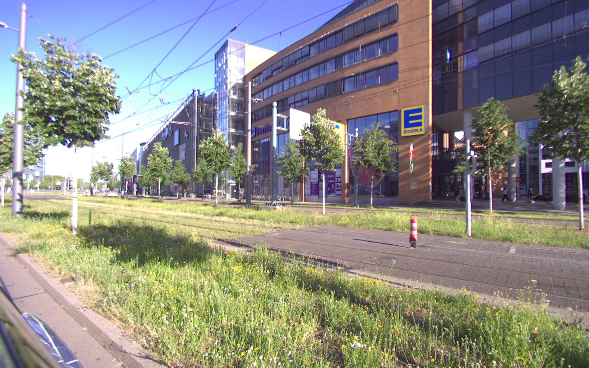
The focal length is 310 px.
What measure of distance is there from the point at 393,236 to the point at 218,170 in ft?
56.8

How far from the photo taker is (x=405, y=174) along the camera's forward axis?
33.1 meters

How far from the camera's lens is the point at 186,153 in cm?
7353

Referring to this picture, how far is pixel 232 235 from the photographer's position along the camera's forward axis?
11.2m

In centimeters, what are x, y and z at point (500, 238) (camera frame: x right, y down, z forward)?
(717, 183, 1044)

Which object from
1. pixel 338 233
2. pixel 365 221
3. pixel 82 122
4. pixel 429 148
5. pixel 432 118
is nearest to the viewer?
pixel 82 122

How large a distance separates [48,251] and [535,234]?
578 inches

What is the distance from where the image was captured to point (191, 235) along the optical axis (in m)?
10.6

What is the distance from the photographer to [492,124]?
2163cm

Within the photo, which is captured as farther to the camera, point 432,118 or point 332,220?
point 432,118

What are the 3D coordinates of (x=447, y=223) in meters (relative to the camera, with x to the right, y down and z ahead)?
(6.93, 1.71, 13.46)

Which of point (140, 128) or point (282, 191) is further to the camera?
point (282, 191)

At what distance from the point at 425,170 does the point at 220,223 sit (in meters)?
24.1

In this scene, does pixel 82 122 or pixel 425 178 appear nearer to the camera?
pixel 82 122

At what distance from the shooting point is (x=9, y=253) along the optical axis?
6489 millimetres

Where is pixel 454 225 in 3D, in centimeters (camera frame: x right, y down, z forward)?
(629, 159, 1171)

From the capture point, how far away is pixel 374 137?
2842cm

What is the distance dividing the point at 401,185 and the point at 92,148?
30.4m

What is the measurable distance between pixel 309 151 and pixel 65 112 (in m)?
12.7

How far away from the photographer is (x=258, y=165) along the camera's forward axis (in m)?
54.5

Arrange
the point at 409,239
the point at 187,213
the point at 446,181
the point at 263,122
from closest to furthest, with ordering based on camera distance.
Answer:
the point at 409,239 < the point at 187,213 < the point at 446,181 < the point at 263,122

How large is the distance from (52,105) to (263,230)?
26.5ft

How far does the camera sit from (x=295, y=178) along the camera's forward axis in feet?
114
